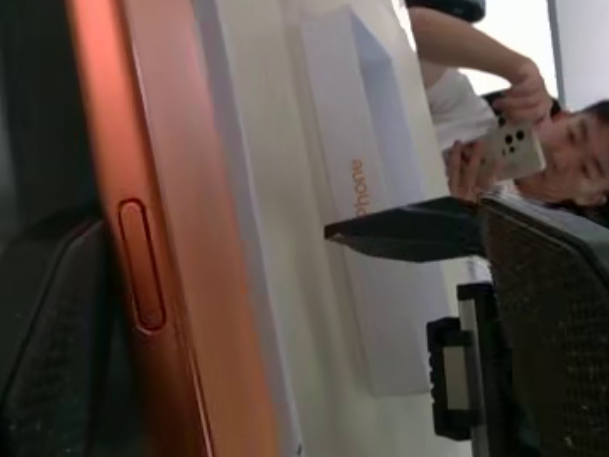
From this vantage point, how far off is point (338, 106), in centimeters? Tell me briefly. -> Point (338, 106) sits 32.1 cm from the camera.
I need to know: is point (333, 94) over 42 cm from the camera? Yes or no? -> No
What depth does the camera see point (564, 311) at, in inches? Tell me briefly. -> The z-distance from the camera to point (564, 311) is 3.2 in.
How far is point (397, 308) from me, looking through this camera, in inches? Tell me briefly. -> The range from the camera to point (397, 308) is 12.9 in.
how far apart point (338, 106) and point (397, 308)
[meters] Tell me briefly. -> The segment joining point (338, 106) and point (397, 308) has a length of 0.100 m.
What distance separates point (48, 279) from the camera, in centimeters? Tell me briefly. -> The z-distance from the camera to point (48, 279) is 7.2 cm.
